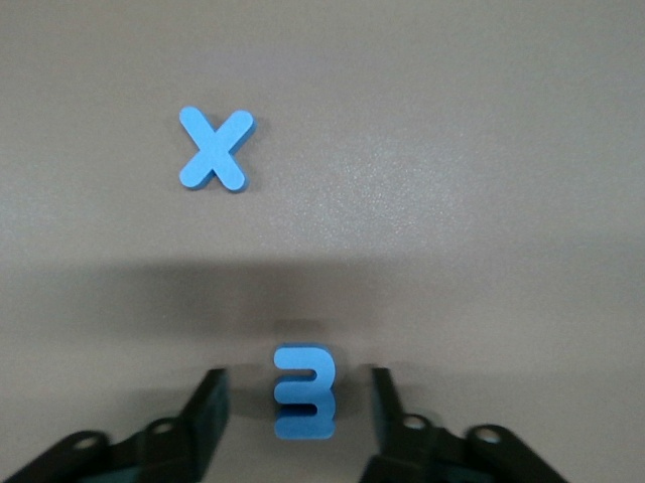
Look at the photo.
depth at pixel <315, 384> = 15.2 cm
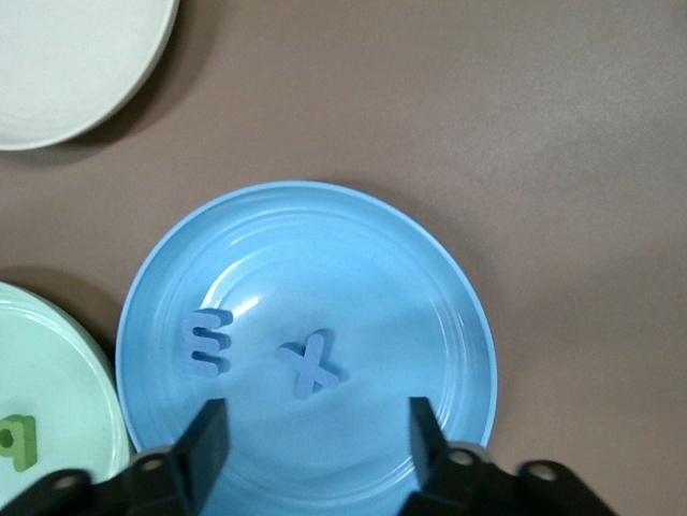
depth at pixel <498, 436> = 22.1 cm
